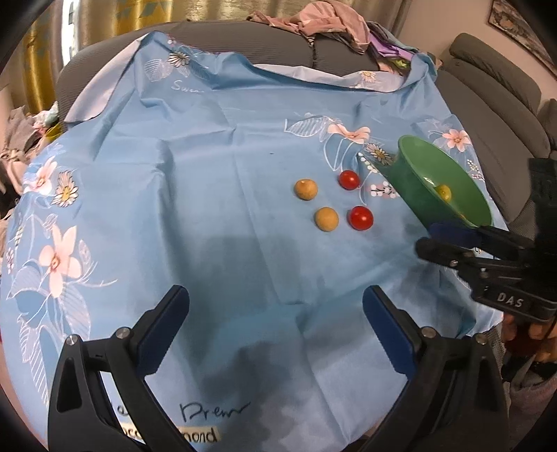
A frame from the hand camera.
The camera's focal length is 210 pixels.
### Tell me the width of the fruit at <361, 217> in the real world. (in centimetres) Format: JSON
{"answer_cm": 3.1}

### Compute the depth of the fruit at <361, 217> in camera coordinates. (in centimetres) Format: JSON
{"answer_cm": 23.3}

